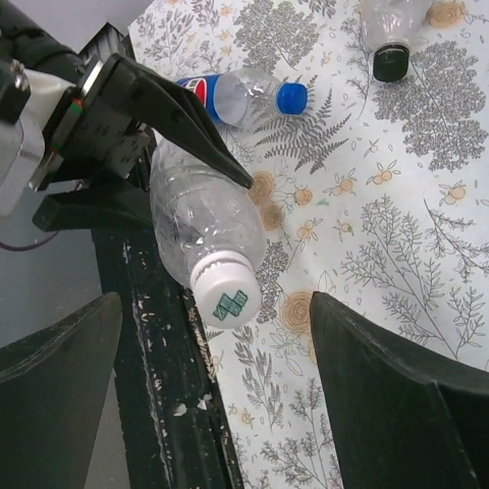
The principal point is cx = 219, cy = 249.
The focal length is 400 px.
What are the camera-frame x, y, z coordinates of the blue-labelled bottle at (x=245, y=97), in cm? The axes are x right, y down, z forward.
[2.9, -17.1, 45.1]
